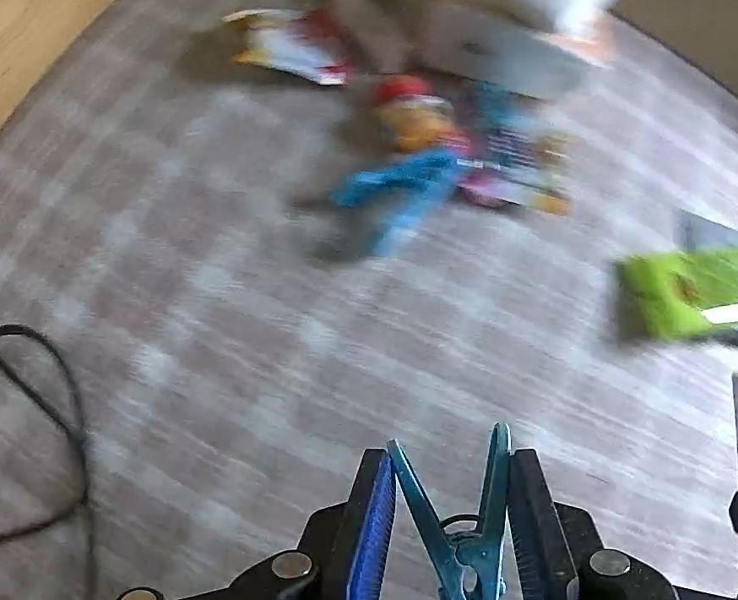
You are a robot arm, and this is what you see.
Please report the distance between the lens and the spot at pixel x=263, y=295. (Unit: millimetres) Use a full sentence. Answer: The spot at pixel x=263, y=295 is at a depth of 211 mm.
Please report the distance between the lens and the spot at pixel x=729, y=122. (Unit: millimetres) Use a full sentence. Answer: The spot at pixel x=729, y=122 is at a depth of 291 mm.
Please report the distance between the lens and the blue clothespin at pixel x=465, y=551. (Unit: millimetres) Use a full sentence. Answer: The blue clothespin at pixel x=465, y=551 is at a depth of 105 mm.
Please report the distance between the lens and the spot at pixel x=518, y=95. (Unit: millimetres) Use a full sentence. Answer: The spot at pixel x=518, y=95 is at a depth of 265 mm.
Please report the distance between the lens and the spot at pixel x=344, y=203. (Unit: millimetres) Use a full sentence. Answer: The spot at pixel x=344, y=203 is at a depth of 228 mm.
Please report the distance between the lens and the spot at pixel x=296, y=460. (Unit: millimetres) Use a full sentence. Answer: The spot at pixel x=296, y=460 is at a depth of 191 mm.
